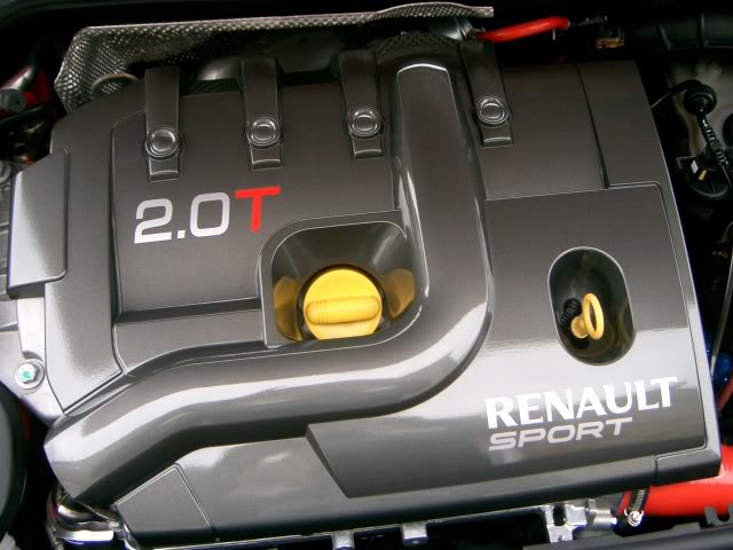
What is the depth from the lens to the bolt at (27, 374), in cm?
64.0
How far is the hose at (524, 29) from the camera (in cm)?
75.0
